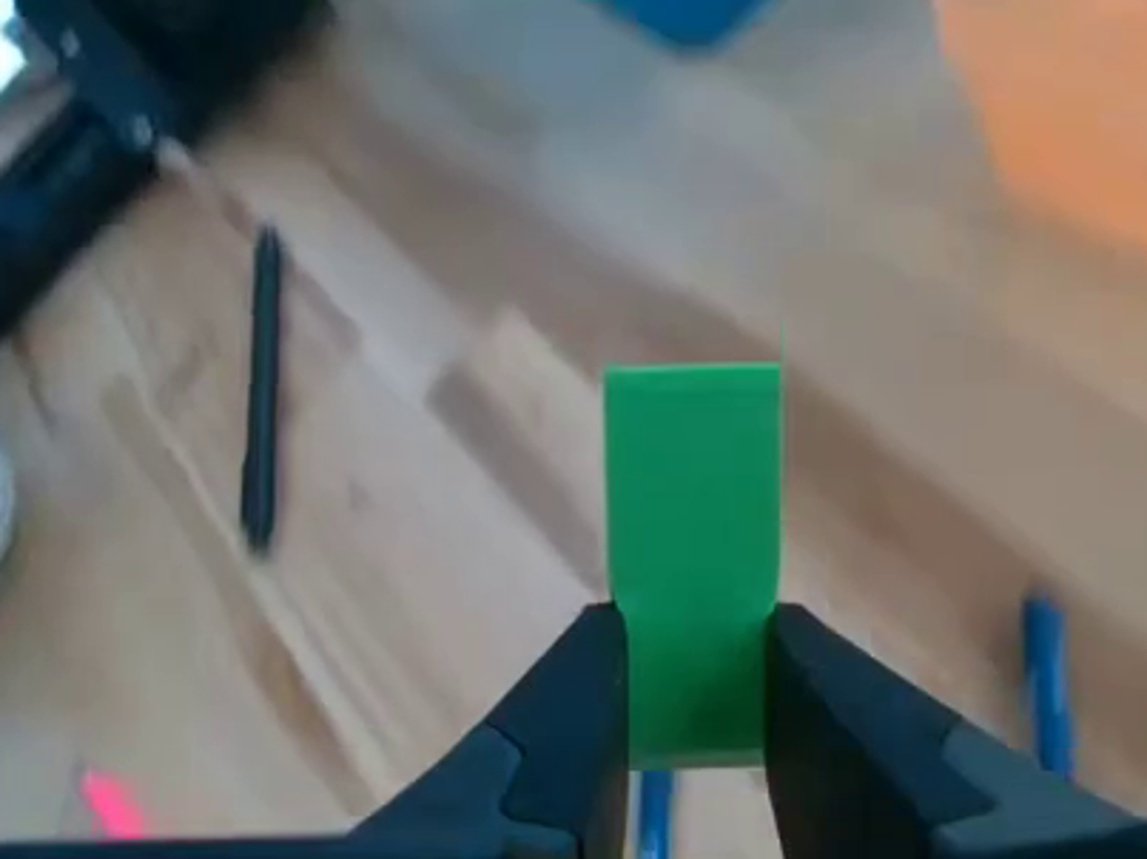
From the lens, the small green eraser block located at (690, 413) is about 10 cm away.
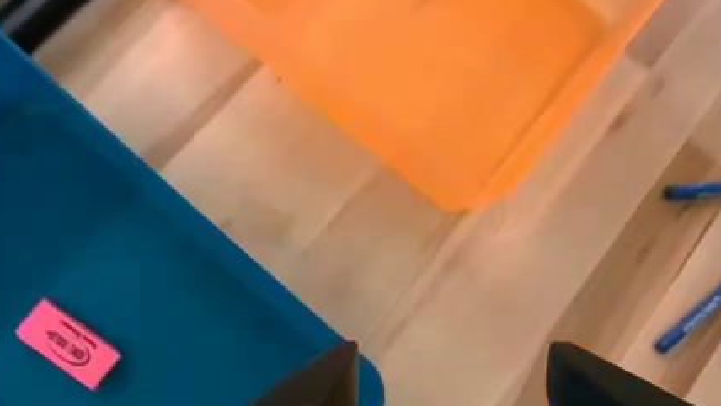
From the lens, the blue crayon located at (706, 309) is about 32 cm away.
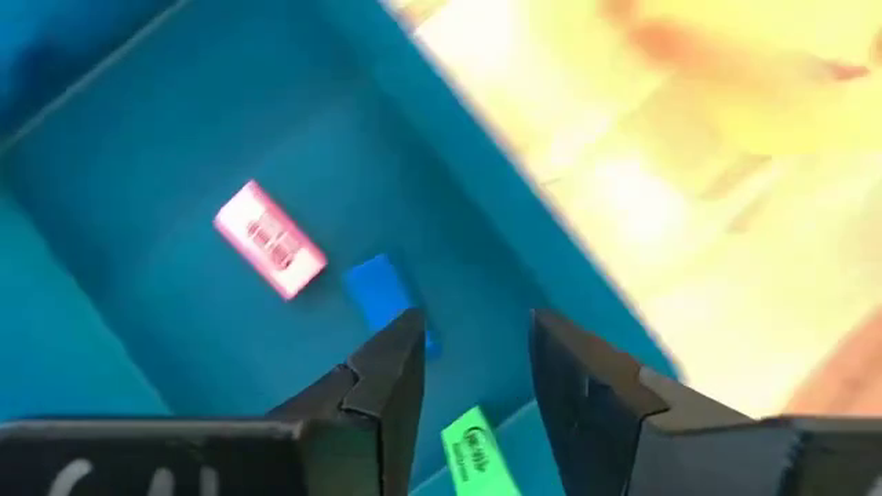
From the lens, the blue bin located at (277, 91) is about 20 cm away.
